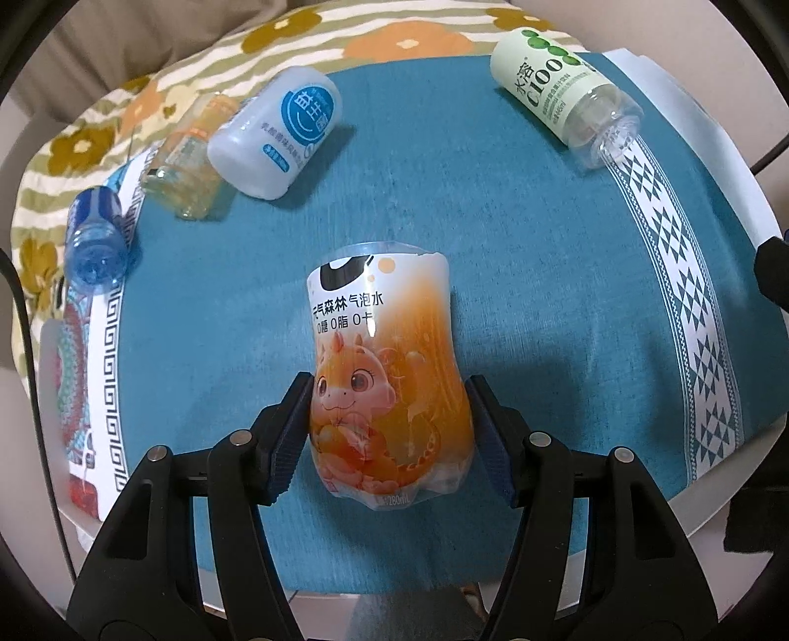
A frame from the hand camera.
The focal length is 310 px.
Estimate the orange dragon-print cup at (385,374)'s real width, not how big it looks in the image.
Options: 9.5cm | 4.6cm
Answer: 4.6cm
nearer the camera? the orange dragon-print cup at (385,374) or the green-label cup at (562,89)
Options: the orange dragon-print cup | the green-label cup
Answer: the orange dragon-print cup
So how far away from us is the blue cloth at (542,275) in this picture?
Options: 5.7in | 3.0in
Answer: 5.7in
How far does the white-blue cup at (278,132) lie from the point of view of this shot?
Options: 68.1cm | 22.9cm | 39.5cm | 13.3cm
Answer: 13.3cm
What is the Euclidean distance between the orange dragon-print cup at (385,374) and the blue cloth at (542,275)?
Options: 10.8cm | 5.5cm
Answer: 10.8cm
